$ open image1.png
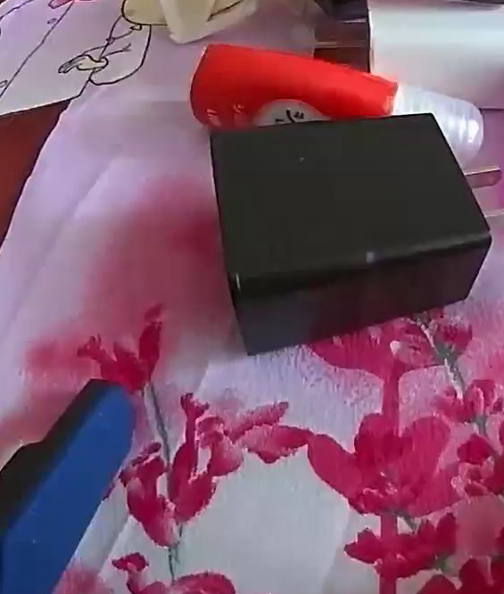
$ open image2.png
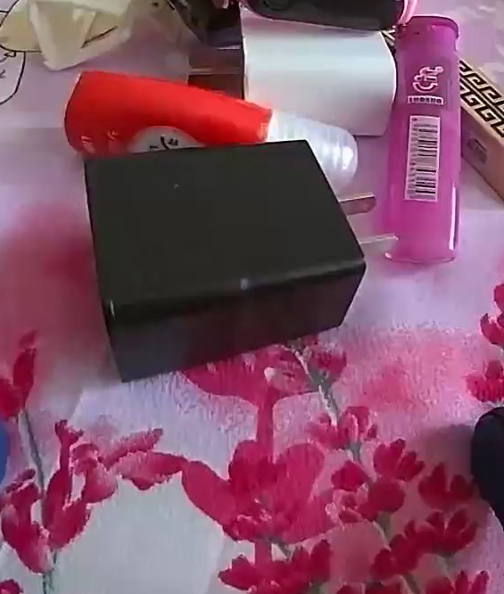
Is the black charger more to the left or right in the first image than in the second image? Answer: right
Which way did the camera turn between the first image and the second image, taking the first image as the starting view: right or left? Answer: right
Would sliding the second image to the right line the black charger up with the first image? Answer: yes
